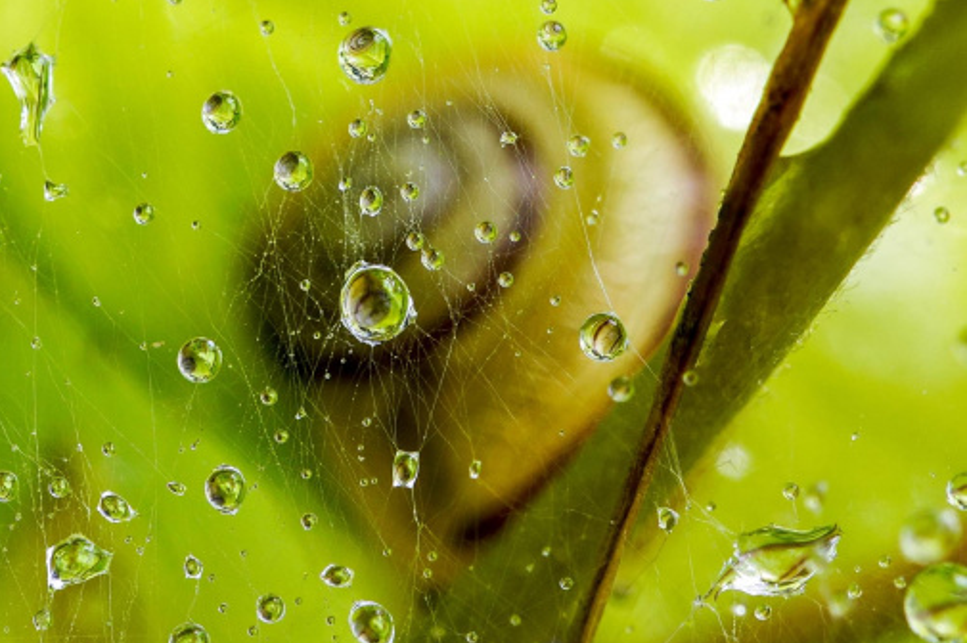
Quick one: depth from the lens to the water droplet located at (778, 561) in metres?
It's 0.046 metres away.
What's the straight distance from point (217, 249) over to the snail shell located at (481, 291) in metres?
Somewhere around 0.009 metres.
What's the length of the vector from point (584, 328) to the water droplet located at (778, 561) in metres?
Estimated: 0.010 metres.
